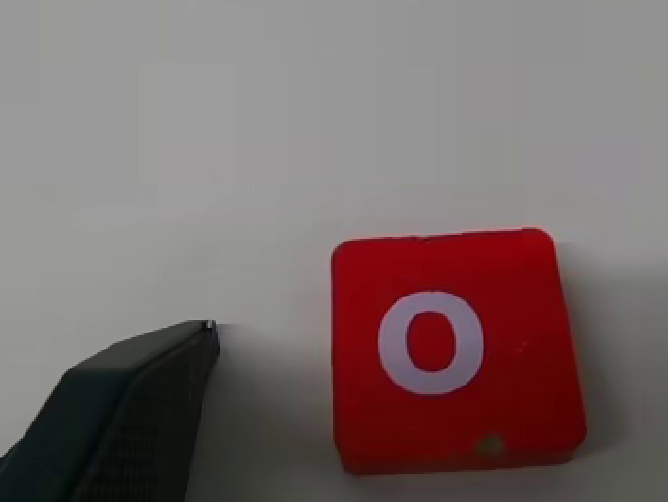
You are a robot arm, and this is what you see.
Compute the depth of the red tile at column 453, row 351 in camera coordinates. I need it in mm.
Approx. 90 mm.

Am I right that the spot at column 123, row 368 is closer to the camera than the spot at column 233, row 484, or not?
Yes.

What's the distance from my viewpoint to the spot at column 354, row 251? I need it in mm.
Approx. 97 mm.

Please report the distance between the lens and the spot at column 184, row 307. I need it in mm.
Approx. 108 mm.

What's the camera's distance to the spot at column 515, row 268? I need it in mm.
Approx. 95 mm.

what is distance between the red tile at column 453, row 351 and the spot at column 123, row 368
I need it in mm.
Approx. 39 mm.

